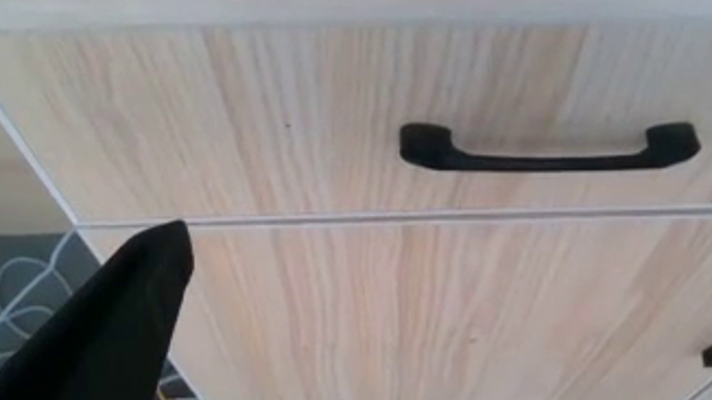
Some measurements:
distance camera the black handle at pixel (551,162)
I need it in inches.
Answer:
It's about 11.5 in away.
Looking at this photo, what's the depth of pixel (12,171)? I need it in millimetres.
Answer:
I'd estimate 1029 mm.
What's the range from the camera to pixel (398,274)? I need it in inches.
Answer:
I'd estimate 15.9 in.
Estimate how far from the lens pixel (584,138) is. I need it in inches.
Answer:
It's about 12.0 in away.
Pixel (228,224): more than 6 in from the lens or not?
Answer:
yes
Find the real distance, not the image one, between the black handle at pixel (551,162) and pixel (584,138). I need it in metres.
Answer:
I get 0.024 m.
